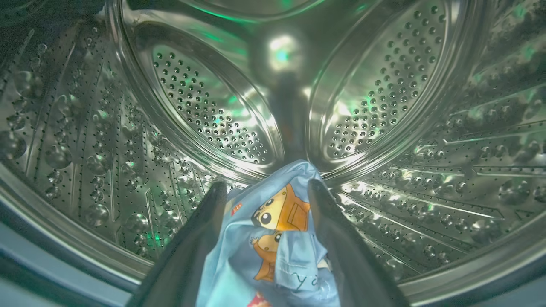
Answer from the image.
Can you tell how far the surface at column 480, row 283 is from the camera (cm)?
11.8 cm.
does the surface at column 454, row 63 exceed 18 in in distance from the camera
No.
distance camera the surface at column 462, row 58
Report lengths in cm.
25.3 cm.
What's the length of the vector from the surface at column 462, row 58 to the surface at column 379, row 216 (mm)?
240 mm.
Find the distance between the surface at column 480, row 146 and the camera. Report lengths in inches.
9.0 in.
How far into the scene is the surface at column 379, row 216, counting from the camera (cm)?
31.0 cm.
